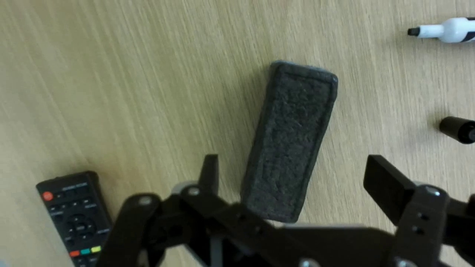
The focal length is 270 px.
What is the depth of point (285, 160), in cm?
21.4
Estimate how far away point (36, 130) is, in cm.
25.7
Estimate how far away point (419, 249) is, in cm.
7.5
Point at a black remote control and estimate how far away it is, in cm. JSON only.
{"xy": [78, 226], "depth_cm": 25.1}
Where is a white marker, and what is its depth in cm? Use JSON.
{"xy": [450, 30], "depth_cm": 19.3}
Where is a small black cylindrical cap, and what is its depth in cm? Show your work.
Location: (456, 129)
Opposite edges: (455, 139), (460, 117)
Size in pixels = √((460 - 455)² + (139 - 117)²) = 23 px
Physical size ≈ 1.8 cm
Depth = focal length · physical size / size in pixels = 270 · 1.8 / 23 = 21.1 cm
